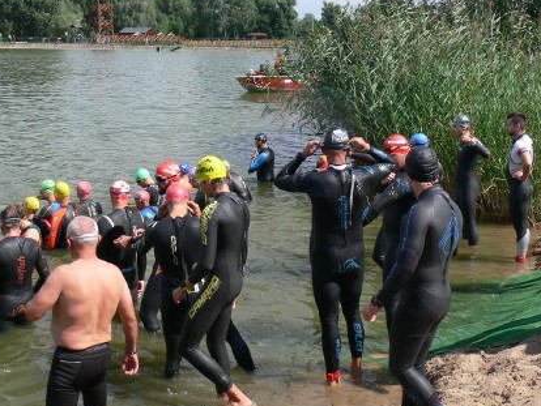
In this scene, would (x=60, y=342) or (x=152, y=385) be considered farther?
(x=152, y=385)

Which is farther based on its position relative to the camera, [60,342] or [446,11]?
[446,11]

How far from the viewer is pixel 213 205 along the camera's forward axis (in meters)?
7.21

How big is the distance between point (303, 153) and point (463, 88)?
7.13 m

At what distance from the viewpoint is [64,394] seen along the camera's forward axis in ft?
20.5

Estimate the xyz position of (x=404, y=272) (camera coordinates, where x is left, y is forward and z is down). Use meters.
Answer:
(-0.87, 5.94, 0.45)

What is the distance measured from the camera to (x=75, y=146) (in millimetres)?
27942

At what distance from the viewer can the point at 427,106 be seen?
49.0ft

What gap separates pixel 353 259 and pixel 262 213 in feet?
32.5

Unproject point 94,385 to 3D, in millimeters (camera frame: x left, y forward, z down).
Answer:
(1226, 6438, 1276)

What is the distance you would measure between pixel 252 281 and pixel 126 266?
7.86 ft

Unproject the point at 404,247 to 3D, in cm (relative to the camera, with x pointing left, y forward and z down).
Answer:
(-88, 596, 29)

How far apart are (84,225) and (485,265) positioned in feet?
23.7

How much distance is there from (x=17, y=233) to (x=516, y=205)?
6096mm

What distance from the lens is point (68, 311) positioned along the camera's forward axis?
620 centimetres

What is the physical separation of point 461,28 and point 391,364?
10.8 m

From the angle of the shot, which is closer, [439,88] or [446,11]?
[439,88]

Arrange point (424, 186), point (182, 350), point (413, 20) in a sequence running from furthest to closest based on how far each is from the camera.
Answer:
point (413, 20) → point (182, 350) → point (424, 186)

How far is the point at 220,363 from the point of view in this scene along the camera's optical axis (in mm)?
7710

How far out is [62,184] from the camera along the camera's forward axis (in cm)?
1316

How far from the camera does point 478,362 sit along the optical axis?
306 inches

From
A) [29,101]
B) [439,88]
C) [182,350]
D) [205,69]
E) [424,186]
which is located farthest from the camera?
[205,69]

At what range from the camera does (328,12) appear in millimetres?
19514
